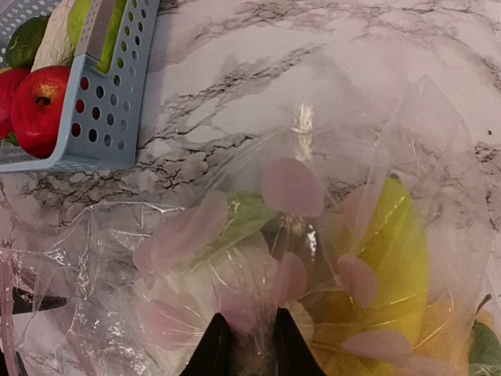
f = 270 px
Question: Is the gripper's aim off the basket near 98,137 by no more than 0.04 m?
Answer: no

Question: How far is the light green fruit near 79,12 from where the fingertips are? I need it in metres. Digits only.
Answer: 0.243

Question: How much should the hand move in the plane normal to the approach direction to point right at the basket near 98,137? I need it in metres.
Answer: 0.096 left, 0.047 up

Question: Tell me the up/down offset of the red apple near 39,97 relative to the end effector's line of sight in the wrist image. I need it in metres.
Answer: 0.078 up

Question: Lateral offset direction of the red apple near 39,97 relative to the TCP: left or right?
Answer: left

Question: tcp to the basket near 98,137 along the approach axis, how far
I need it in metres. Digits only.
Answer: 0.091

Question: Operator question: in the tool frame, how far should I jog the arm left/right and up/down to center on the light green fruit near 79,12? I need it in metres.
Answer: 0.135 left, 0.143 up

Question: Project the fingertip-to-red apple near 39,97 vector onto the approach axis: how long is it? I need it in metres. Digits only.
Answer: 0.104

